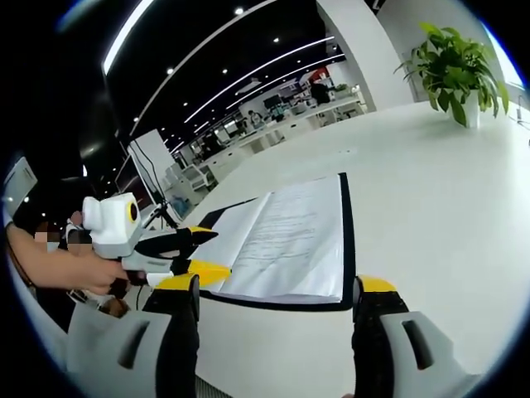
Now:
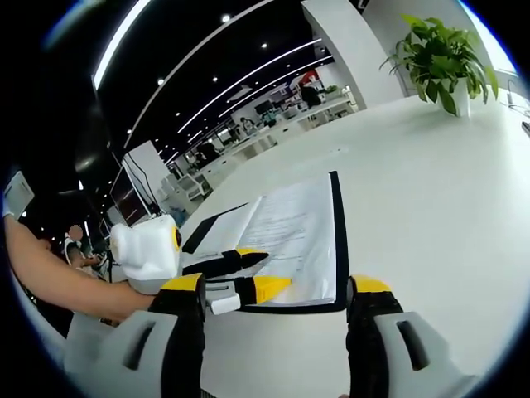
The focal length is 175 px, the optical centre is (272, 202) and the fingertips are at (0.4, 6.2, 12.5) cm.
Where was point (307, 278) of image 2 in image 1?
[314, 276]
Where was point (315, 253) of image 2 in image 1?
[322, 252]
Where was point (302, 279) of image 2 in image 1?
[309, 277]
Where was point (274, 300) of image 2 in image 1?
[281, 297]
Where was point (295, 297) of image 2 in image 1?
[301, 295]
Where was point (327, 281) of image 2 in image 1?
[334, 280]
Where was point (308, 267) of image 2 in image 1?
[315, 266]
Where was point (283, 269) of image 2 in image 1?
[290, 267]
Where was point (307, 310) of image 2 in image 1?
[313, 308]
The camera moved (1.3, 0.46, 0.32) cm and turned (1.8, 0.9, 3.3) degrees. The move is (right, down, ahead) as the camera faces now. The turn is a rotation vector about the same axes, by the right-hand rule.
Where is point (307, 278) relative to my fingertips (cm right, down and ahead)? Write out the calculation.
Match in image 1: (314, 276)
Lens distortion: too large to triangulate
Depth ≈ 18.4 cm
Right of the camera ≈ 4.0 cm
Down from the camera ≈ 8.6 cm
Offset = (right, down, depth) − fingertips = (4.0, 8.6, 18.4) − (0.4, 6.2, 12.5) = (3.6, 2.4, 5.9) cm
Between the fingers? no
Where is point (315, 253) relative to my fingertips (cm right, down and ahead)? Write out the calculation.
Match in image 1: (322, 252)
Lens distortion: small
Corrected for the turn = (322, 252) rotated by (-1.8, -0.9, -3.3) degrees = (322, 255)
Disparity in x = 322 − 315 = 7 px, too small to triangulate
Depth ≈ 21.0 cm
Right of the camera ≈ 5.4 cm
Down from the camera ≈ 6.3 cm
Offset = (right, down, depth) − fingertips = (5.4, 6.3, 21.0) − (0.4, 6.2, 12.5) = (5.0, 0.1, 8.5) cm
Between the fingers? no
